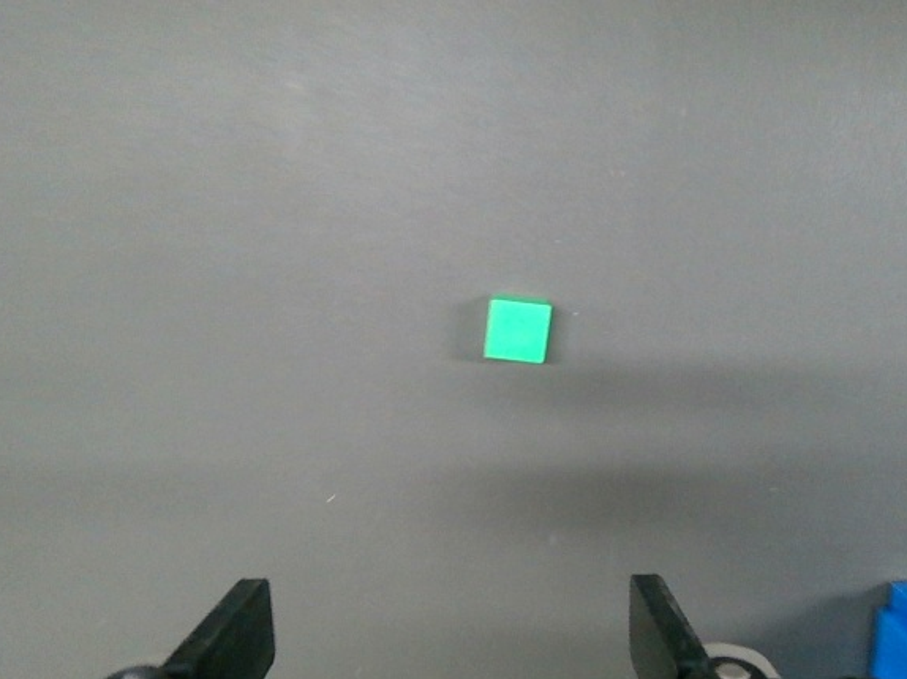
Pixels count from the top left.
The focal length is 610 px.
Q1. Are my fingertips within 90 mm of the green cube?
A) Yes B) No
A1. B)

